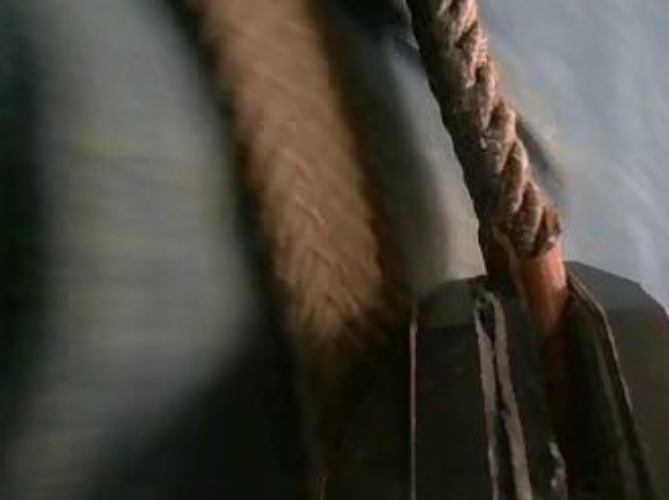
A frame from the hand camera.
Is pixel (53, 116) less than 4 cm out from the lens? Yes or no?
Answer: no
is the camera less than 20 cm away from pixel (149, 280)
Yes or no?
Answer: yes
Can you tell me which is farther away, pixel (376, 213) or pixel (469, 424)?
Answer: pixel (376, 213)
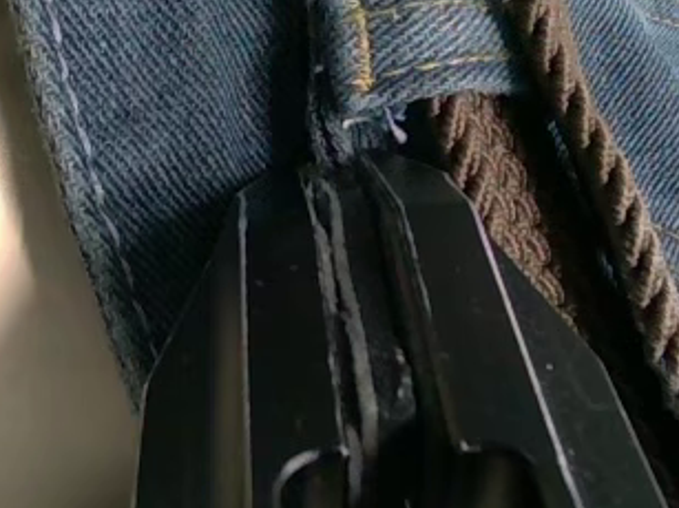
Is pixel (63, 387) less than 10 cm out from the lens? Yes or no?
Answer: yes
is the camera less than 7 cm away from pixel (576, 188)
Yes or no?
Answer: no
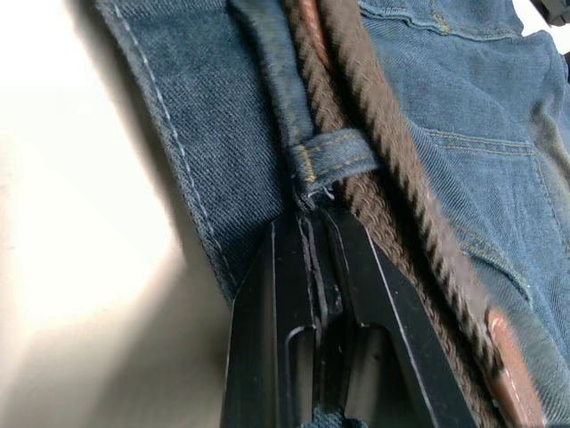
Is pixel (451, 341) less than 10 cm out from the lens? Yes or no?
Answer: yes
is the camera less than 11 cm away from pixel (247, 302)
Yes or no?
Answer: yes
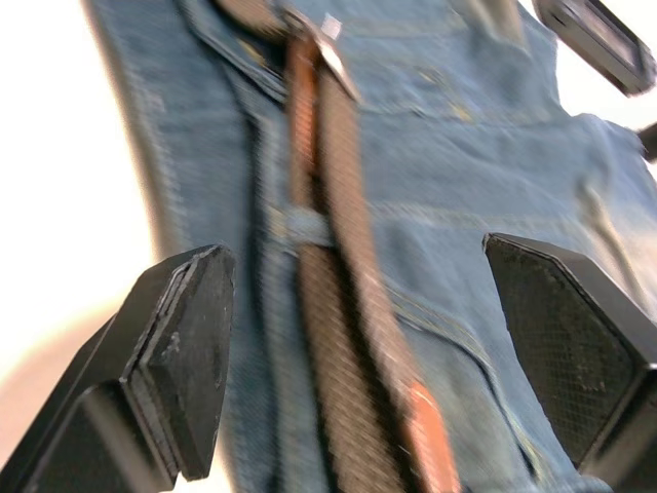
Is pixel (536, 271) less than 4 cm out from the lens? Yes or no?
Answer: no
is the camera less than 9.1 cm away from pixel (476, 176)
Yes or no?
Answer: no
